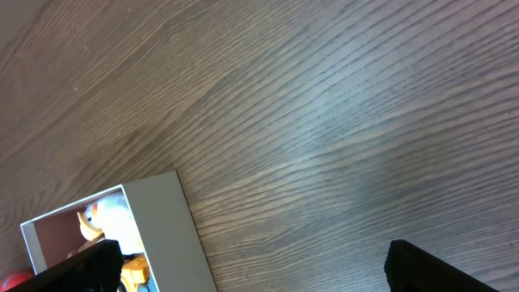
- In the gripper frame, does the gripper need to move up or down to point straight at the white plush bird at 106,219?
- Down
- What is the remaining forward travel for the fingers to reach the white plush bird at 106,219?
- 0.199 m
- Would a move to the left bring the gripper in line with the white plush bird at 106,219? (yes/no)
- Yes
